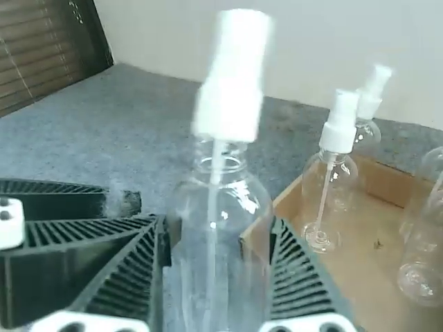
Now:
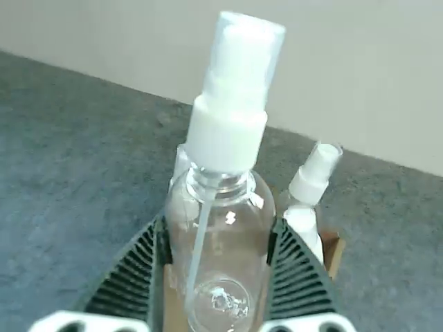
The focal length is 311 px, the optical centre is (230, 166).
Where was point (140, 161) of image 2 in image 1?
[266, 149]
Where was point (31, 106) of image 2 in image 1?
[175, 108]
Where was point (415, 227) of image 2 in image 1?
out of view
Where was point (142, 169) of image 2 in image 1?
[269, 155]
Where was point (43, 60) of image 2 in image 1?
[184, 76]
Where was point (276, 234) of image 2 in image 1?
on the gripper
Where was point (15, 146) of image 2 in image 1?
[164, 136]
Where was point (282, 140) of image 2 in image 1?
[413, 134]
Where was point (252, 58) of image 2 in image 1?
moved
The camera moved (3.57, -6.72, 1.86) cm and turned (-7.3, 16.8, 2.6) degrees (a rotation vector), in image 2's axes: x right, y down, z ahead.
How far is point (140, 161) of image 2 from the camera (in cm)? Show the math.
Match in image 1: (266, 149)
Lens distortion: small
Corrected for the turn = (266, 149) rotated by (7.3, -16.8, -2.6) degrees = (172, 109)
Parallax in y = 109 − 161 = -52 px
Pixels from centre = 109 − 166 = -57 px
Depth = (focal length × move down − pixels from centre × move ahead) ÷ parallax = (311 × (-6.72) − (-57) × 1.86) ÷ (-52) = (-2089.92 − (-106.02)) ÷ (-52) = -1983.9 ÷ (-52) = 38.2 cm
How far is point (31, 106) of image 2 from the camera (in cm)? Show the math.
Match in image 1: (175, 108)
Lens distortion: small
Corrected for the turn = (175, 108) rotated by (7.3, -16.8, -2.6) degrees = (65, 62)
Parallax in y = 62 − 106 = -44 px
Pixels from centre = 62 − 166 = -104 px
Depth = (focal length × move down − pixels from centre × move ahead) ÷ parallax = (311 × (-6.72) − (-104) × 1.86) ÷ (-44) = (-2089.92 − (-193.44)) ÷ (-44) = -1896.48 ÷ (-44) = 43.1 cm
